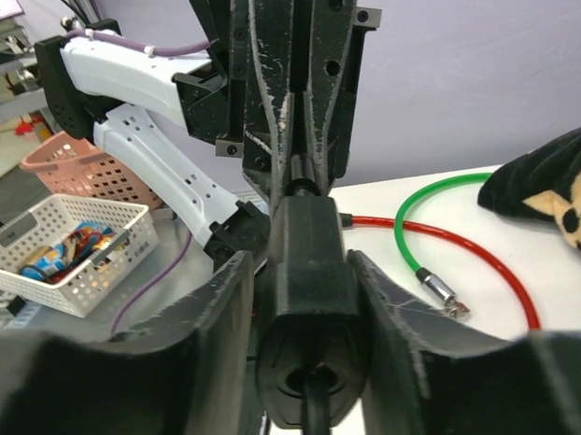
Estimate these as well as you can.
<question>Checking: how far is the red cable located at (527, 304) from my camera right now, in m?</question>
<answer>0.461 m</answer>
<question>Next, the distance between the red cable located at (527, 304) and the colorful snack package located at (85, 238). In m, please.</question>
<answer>0.759 m</answer>
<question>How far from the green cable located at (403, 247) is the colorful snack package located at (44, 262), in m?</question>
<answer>0.629 m</answer>
